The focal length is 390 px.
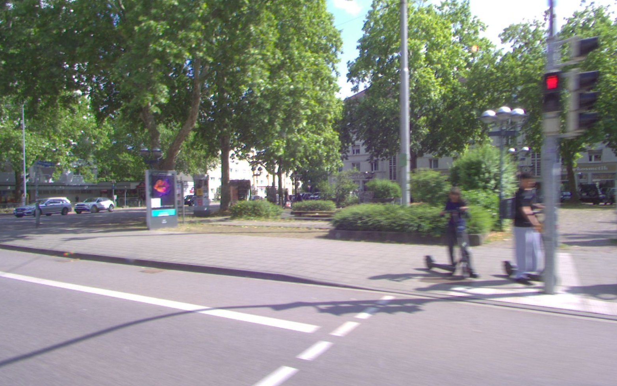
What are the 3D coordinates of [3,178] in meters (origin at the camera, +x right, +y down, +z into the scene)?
(-46.06, -2.13, 60.61)

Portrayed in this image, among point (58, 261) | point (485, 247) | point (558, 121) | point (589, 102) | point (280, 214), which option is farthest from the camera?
point (280, 214)

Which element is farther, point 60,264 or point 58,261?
point 58,261

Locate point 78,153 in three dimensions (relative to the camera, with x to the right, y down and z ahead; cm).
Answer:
(-3388, -558, 5869)

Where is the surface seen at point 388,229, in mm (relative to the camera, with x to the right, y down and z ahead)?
(2357, 1041, 11328)

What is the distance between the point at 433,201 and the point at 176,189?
1102 centimetres

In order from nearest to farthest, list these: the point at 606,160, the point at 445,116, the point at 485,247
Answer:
the point at 485,247 < the point at 445,116 < the point at 606,160

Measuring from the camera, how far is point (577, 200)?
120ft

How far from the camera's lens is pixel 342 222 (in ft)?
40.0

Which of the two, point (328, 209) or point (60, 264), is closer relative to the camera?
point (60, 264)

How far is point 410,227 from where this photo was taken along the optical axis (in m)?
11.0

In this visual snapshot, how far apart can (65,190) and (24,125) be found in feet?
76.6

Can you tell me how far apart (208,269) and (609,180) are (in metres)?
59.6

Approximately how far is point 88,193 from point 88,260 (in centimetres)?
6990

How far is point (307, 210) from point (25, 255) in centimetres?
1708

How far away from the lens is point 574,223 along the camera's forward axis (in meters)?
14.6

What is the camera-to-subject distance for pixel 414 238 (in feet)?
35.5

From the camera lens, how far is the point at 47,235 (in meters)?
15.7

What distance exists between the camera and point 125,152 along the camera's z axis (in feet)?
199

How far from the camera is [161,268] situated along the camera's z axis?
911 centimetres

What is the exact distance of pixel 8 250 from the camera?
1281cm

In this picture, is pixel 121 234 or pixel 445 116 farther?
pixel 445 116

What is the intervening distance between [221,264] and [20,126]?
170 ft
